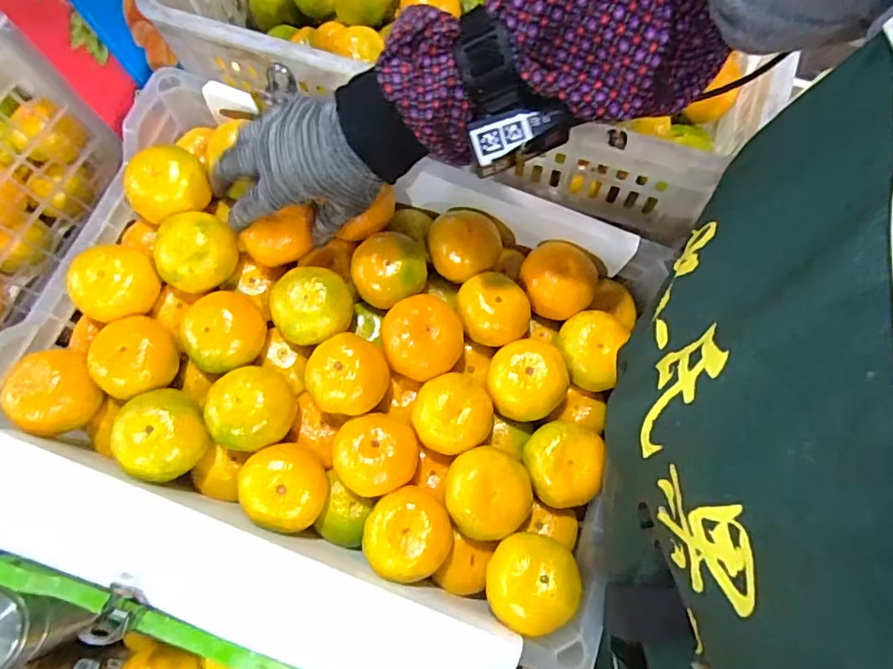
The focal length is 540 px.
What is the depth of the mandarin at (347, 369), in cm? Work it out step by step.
Edge pixels: (304, 374), (390, 374)
True span ~ 7.1 cm
Apparent span = 390 - 304 = 86 px
Distance = focal length * true span / apparent span = 540 * 7.1 / 86 = 44.6 cm
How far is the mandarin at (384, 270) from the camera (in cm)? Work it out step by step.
Edge pixels: (388, 231), (388, 309)
True span ~ 7.0 cm
Apparent span = 309 - 231 = 78 px
Distance = focal length * true span / apparent span = 540 * 7.0 / 78 = 48.5 cm
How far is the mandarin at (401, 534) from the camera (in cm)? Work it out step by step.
Edge pixels: (407, 485), (407, 584)
True span ~ 7.7 cm
Apparent span = 584 - 485 = 99 px
Distance = focal length * true span / apparent span = 540 * 7.7 / 99 = 42.0 cm
